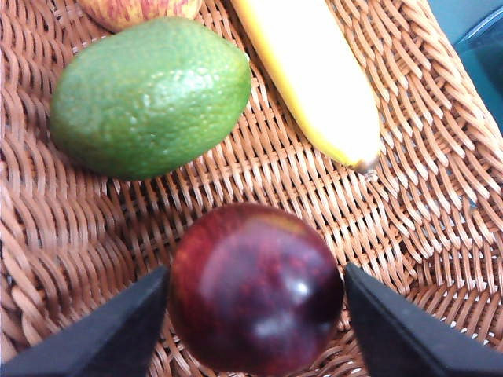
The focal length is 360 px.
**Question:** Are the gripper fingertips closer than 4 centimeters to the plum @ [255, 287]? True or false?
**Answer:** true

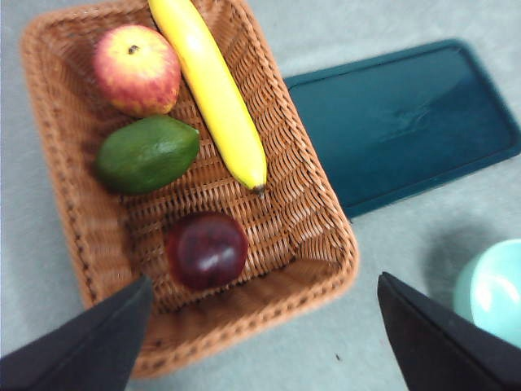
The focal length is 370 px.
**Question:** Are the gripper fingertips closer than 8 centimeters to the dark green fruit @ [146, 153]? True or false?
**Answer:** false

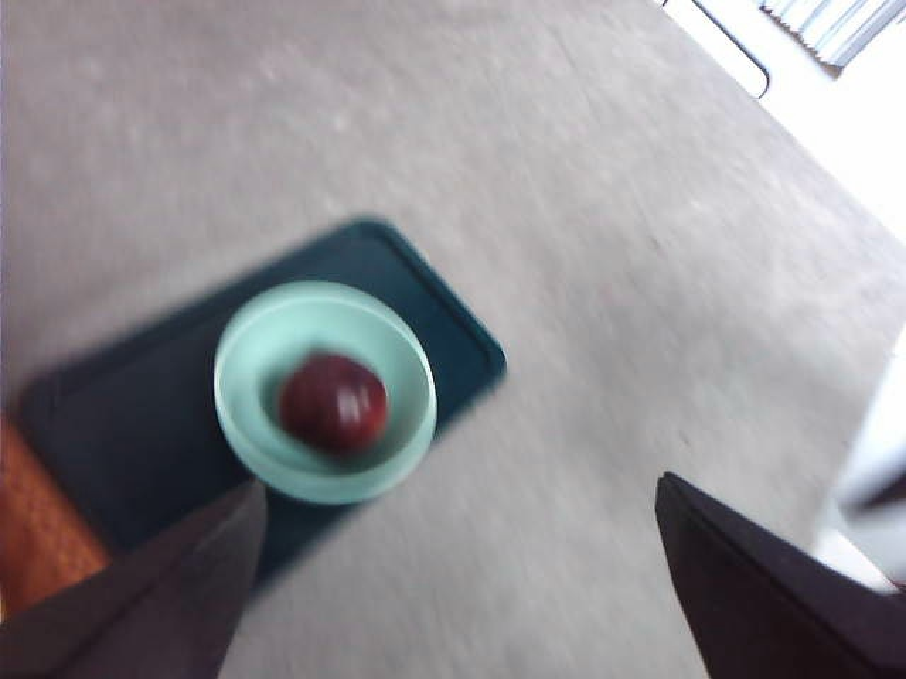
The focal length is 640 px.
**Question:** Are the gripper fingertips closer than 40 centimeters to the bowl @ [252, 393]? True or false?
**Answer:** true

